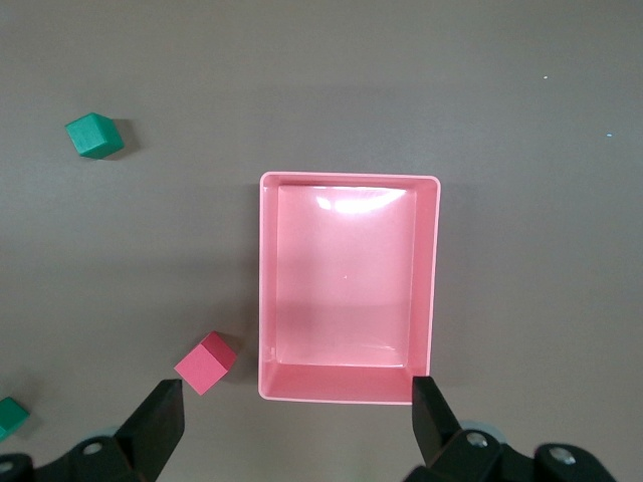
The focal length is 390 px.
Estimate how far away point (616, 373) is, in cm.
63.6
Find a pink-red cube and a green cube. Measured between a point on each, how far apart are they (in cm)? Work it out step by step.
Pink-red cube: pixel (208, 362), depth ≈ 58.9 cm
Green cube: pixel (94, 135), depth ≈ 56.5 cm
Gap across the image ≈ 37.5 cm
Depth gap = 58.9 - 56.5 = 2.4 cm
Straight-line distance = √(gap across the image² + depth gap²) = √(37.5² + 2.4²) = 37.6 cm
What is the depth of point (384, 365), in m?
0.65
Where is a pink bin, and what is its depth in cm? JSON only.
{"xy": [347, 271], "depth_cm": 62.9}
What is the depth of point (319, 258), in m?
0.63
